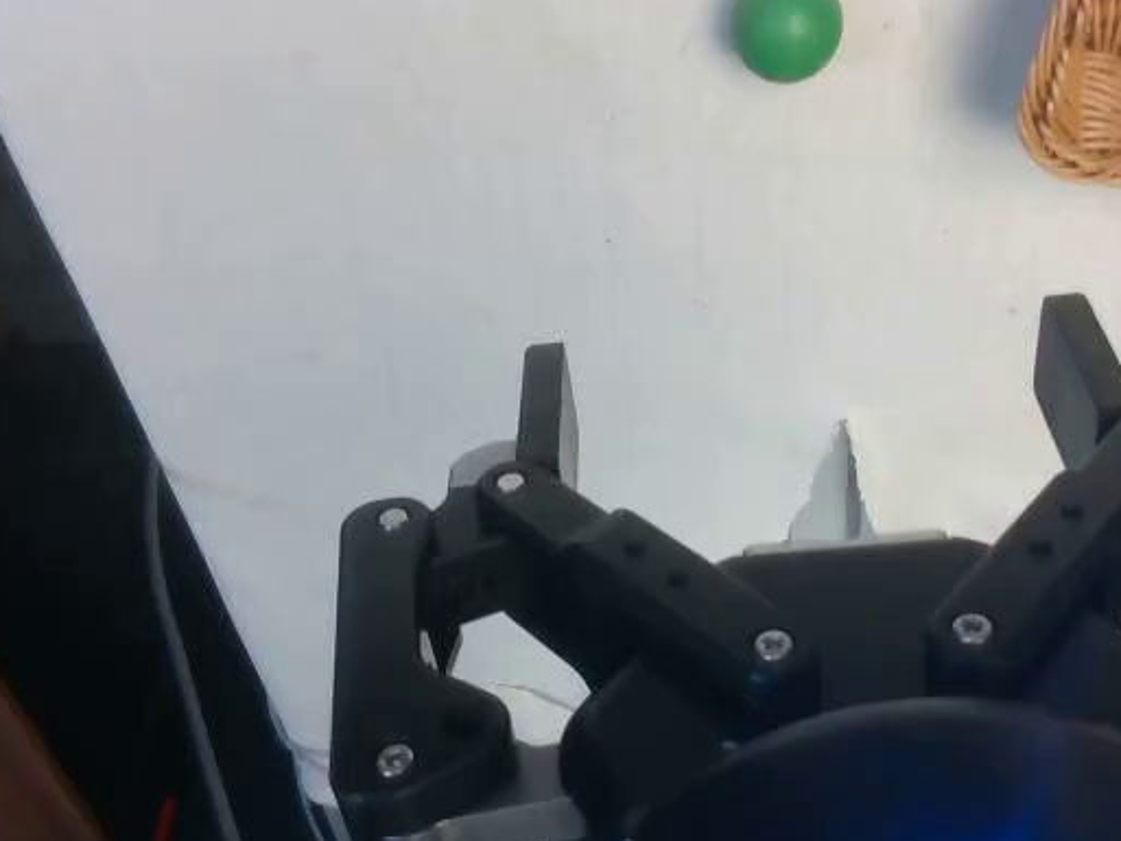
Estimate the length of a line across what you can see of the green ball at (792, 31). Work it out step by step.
Physical size ≈ 4.5 cm
Opposite edges: (726, 31), (842, 31)
Apparent size = 842 - 726 = 116 px
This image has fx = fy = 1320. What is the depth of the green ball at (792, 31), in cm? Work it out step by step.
Depth = focal length × physical size / apparent size = 1320 × 4.5 / 116 = 51.2 cm
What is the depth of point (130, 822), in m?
1.242
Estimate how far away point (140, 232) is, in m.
0.625
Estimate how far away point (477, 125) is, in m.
0.582
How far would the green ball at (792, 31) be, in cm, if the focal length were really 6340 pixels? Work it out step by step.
Depth = focal length × physical size / apparent size = 6340 × 4.5 / 116 = 245.9 cm
